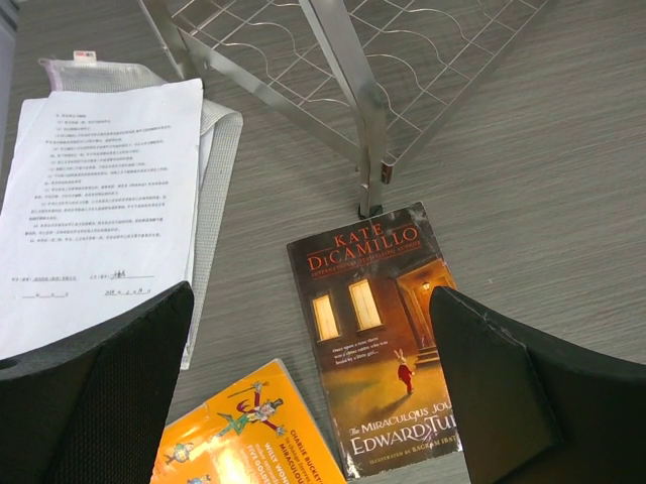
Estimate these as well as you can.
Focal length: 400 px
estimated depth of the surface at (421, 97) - 394 millimeters
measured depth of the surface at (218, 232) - 384 millimeters
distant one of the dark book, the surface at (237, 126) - The surface at (237, 126)
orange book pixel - (243, 435)
